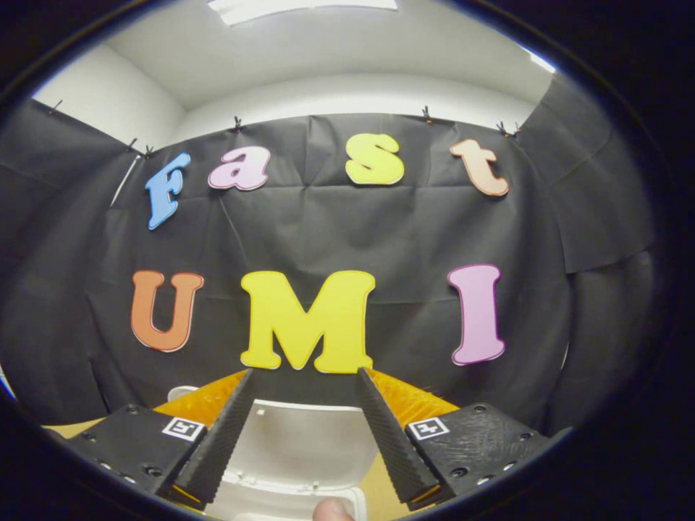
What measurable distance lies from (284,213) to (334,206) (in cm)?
14.4

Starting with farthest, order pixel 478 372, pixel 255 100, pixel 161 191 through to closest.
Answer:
pixel 255 100 > pixel 161 191 > pixel 478 372

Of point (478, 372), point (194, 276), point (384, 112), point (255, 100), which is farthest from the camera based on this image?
point (255, 100)

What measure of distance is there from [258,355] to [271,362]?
38 millimetres

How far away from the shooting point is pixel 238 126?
731 mm

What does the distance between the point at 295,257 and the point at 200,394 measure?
521 mm

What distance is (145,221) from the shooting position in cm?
60.8

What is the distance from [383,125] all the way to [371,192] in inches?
14.19

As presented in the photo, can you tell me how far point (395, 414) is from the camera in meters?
0.072

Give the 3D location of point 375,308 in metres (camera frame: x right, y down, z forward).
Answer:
(0.071, 0.133, 0.554)

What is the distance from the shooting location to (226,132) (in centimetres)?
73.3

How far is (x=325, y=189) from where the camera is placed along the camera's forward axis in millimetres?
651

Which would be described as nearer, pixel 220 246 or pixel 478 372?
pixel 478 372

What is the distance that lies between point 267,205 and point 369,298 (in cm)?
41.6

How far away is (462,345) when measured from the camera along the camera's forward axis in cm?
50.2

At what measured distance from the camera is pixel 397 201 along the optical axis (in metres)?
0.637

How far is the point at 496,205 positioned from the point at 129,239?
1.310m

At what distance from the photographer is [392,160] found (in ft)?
2.218

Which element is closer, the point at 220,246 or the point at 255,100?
the point at 220,246

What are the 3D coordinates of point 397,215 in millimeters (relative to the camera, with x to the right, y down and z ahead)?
(143, -141, 629)

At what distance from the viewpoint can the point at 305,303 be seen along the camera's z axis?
554 millimetres

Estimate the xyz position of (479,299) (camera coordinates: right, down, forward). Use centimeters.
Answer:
(35.7, 11.2, 53.2)

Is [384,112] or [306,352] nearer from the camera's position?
[306,352]
